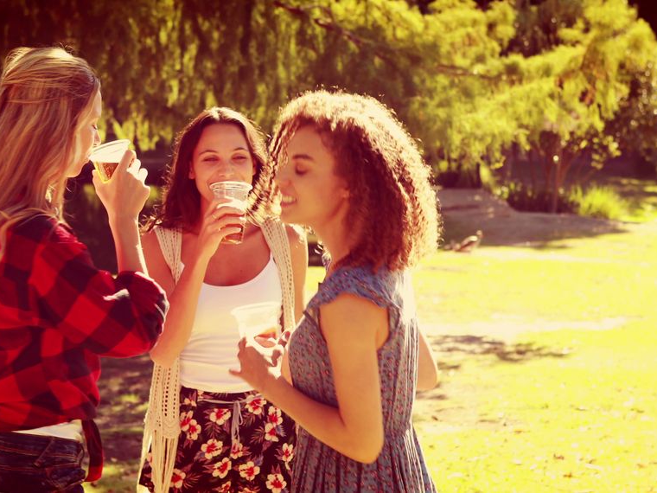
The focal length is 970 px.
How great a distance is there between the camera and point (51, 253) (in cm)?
213

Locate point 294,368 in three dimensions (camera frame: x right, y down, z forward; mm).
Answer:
(-78, 278, 2224)

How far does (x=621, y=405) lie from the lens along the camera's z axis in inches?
319

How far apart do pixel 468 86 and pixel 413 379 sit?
7.95 m

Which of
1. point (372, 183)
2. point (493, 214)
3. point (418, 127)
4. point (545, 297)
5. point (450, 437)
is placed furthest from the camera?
point (493, 214)

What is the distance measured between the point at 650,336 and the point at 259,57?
17.7 ft

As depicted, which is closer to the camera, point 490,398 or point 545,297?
point 490,398

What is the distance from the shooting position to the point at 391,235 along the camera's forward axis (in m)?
2.16

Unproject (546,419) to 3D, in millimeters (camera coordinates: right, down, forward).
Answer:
(1708, 1352, 7721)

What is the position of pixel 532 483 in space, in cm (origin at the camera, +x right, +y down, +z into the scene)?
(128, 149, 619)

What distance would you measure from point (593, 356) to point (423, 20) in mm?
3819

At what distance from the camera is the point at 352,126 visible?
2.16 m

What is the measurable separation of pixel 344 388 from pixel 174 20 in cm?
768

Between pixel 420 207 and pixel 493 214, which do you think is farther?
pixel 493 214

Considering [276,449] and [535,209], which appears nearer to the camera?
[276,449]

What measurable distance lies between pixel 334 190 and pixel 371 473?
2.14 feet

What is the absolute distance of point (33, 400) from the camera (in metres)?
2.22

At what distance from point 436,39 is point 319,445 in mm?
7960

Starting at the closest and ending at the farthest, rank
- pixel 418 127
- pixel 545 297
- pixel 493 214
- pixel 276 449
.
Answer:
1. pixel 276 449
2. pixel 418 127
3. pixel 545 297
4. pixel 493 214

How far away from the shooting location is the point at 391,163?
216 cm

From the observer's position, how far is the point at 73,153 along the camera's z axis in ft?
7.44

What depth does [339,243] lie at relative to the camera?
2.24 m

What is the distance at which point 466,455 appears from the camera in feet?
22.2
